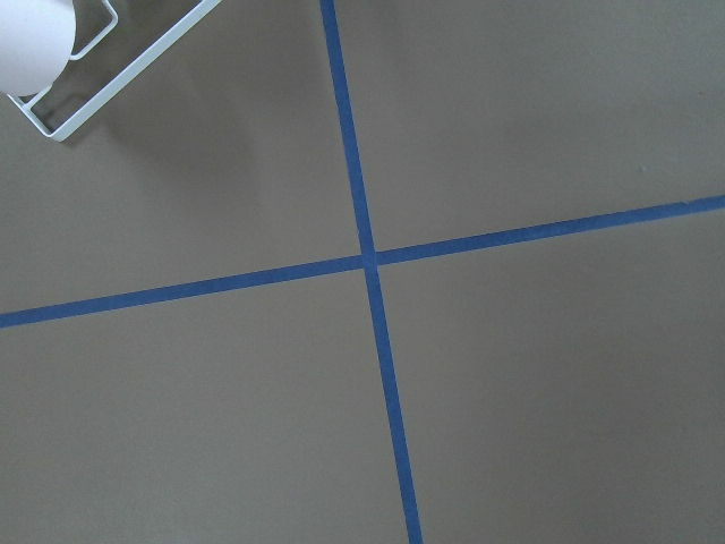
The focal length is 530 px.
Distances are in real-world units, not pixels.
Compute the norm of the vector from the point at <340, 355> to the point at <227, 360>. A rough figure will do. 8 centimeters or so.
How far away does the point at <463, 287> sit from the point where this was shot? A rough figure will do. Close to 38 centimeters.
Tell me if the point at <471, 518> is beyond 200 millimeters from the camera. yes
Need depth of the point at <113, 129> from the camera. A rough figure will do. Its depth is about 37 centimeters.
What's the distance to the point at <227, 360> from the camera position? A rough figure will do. Looks like 38 centimeters.
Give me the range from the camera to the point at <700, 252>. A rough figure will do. Looks like 38 centimeters.
